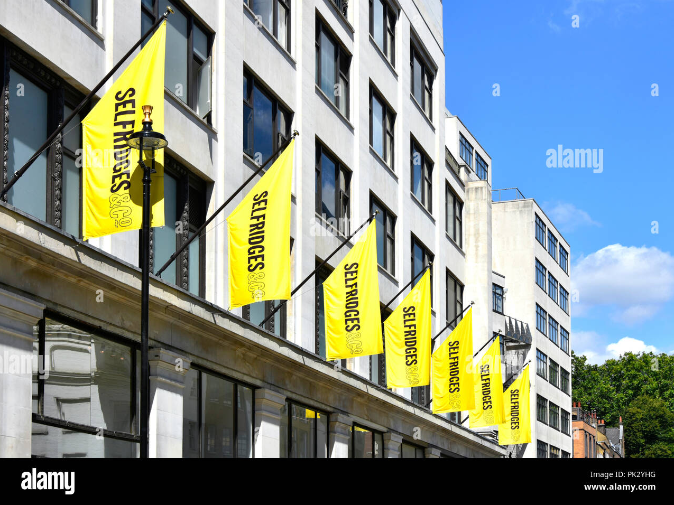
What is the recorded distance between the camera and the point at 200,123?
25005mm

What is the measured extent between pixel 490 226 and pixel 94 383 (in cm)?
4039

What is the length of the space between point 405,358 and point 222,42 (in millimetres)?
11355

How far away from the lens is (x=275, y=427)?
87.2ft

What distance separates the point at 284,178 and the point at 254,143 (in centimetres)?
598

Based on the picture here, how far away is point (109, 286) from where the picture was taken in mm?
19428

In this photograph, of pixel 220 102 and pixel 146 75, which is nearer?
pixel 146 75

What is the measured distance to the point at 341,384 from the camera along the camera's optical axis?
30453 mm

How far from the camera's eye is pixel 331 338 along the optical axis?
88.8 ft

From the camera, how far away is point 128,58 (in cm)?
2221

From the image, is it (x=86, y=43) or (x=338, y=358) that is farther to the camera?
(x=338, y=358)

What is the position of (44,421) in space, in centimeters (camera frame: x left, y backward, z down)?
(516, -1777, 298)

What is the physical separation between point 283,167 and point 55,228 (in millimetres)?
6509

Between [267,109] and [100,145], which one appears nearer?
[100,145]

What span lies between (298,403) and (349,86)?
1300 centimetres

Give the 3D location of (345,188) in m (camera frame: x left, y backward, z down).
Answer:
(-0.29, -35.06, -2.24)

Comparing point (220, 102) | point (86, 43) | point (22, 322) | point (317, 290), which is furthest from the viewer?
point (317, 290)

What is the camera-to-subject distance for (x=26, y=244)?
16.9 m

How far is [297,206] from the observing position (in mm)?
30173

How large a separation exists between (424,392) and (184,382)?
2182 centimetres

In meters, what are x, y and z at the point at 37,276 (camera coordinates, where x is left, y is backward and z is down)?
(5.29, -17.80, 0.42)

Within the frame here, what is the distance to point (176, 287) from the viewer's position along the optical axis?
71.2ft

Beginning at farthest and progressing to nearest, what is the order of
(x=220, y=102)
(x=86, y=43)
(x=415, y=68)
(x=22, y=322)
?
1. (x=415, y=68)
2. (x=220, y=102)
3. (x=86, y=43)
4. (x=22, y=322)
